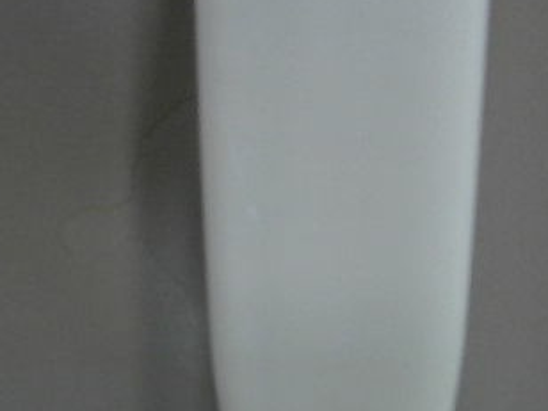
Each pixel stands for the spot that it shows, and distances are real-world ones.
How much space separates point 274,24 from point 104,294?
9.8cm

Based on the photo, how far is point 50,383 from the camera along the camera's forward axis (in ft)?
0.823

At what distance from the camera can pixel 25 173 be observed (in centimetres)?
23.4

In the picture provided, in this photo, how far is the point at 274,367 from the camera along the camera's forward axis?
0.629ft

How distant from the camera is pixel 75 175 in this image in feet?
0.772

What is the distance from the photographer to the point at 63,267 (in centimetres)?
24.2

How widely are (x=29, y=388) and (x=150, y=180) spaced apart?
77 mm

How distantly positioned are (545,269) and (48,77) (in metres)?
0.158

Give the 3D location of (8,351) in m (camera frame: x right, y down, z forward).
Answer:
(-0.081, 0.045, 0.247)

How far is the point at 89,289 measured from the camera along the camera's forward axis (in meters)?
0.244

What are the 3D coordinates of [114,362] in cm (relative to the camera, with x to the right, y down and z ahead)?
(-4.9, 4.8, 25.1)

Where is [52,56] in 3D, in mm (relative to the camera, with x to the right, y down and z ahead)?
(-60, -40, 226)

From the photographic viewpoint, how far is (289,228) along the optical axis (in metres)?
0.200

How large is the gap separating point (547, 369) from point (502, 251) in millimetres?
45

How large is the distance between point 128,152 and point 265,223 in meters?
0.055

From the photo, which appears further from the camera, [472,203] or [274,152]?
[472,203]

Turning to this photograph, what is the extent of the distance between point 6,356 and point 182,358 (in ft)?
0.176

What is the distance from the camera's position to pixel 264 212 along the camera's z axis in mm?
203

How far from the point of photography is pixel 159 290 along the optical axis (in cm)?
24.6
